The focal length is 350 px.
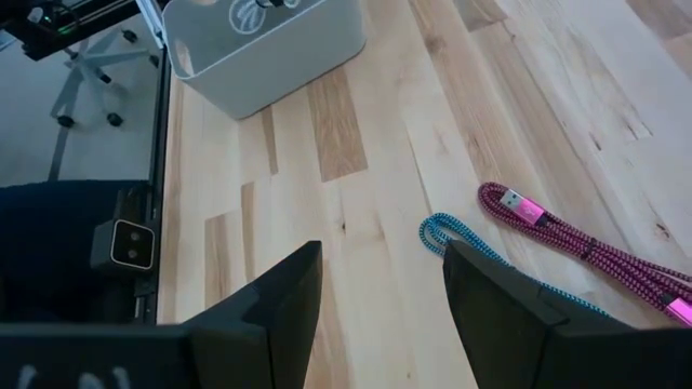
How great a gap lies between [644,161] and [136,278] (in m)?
0.46

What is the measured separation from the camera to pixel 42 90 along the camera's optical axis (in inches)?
83.10

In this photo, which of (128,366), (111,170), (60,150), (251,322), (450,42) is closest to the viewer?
(128,366)

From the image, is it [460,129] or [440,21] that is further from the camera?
[440,21]

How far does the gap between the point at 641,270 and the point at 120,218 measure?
432 mm

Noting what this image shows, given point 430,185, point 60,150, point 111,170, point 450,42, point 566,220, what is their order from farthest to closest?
point 60,150, point 111,170, point 450,42, point 430,185, point 566,220

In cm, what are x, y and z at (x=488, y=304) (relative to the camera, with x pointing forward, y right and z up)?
(7.6, 3.0, -2.3)

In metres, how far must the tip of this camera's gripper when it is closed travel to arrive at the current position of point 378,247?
0.19

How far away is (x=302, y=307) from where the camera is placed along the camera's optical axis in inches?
3.13

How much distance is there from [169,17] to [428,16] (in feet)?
0.95

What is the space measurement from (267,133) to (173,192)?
0.13 metres

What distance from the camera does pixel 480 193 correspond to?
11.22 inches

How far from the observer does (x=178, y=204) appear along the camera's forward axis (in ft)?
1.27

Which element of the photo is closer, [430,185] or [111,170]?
[430,185]

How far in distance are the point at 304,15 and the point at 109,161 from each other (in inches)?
69.55

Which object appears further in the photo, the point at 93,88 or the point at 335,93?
the point at 93,88

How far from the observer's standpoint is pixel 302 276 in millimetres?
79

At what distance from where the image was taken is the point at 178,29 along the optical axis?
39.4 cm

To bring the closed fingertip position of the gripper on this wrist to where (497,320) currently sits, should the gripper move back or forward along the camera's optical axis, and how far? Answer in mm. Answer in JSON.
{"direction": "back", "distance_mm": 37}

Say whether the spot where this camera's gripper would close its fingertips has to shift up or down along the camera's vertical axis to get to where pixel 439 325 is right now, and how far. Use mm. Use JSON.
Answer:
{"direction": "down", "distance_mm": 77}

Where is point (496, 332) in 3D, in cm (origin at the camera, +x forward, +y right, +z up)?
(7.3, 3.1, -2.8)

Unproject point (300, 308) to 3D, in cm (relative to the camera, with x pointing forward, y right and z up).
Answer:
(7.8, -1.1, -2.5)

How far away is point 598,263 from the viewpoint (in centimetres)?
23.7

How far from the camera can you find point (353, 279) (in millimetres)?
293

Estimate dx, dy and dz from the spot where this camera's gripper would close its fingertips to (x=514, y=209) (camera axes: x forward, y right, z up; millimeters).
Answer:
(149, 111, 10)

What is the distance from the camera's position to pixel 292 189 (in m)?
0.35

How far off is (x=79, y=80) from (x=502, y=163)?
99.19 inches
